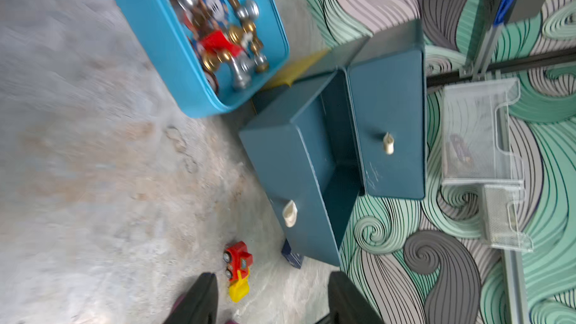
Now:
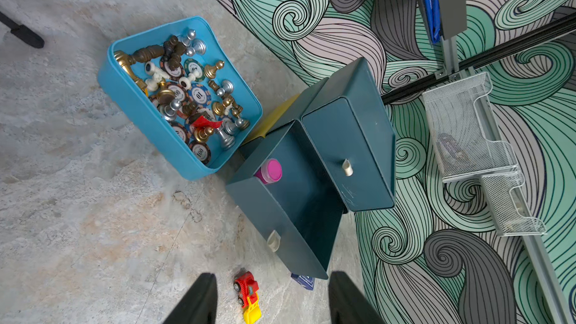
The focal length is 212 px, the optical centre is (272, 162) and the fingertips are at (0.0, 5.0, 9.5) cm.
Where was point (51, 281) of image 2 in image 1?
out of view
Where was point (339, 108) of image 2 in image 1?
[406, 62]
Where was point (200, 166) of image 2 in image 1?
[210, 98]
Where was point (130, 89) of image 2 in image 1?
out of view
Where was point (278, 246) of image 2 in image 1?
[295, 220]
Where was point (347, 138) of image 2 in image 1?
[399, 107]
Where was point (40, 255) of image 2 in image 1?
out of view
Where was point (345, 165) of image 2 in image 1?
[387, 139]
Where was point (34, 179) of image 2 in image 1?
out of view
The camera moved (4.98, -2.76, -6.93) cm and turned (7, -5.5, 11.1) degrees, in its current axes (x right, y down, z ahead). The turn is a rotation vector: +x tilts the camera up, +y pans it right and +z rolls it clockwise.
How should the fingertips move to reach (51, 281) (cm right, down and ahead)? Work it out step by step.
Same point in image 1: out of view, so can't triangulate
Depth ~ 20.2 cm
Right of the camera ~ -21.2 cm
Down from the camera ~ 10.6 cm
From the fingertips = (right, down, depth) - fingertips = (-21.2, 10.6, 20.2) - (0.0, 5.0, 9.5) = (-21.2, 5.6, 10.7) cm
Would closing now pinch that exact spot? no
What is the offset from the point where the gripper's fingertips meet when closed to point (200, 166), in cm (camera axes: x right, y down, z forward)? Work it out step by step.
Same point in image 1: (210, 98)
Lens distortion: small, but non-square pixels can throw off triangulation
Depth ~ 28.7 cm
Right of the camera = (x - centre x) * depth / focal length = (200 - 272) * 28.7 / 212 = -9.7 cm
Down from the camera = (y - centre y) * depth / focal length = (166 - 162) * 28.7 / 212 = 0.5 cm
From the fingertips = (right, down, depth) - fingertips = (-9.7, 0.5, 28.7) - (0.0, 5.0, 9.5) = (-9.7, -4.5, 19.2) cm
Would closing now pinch that exact spot? no
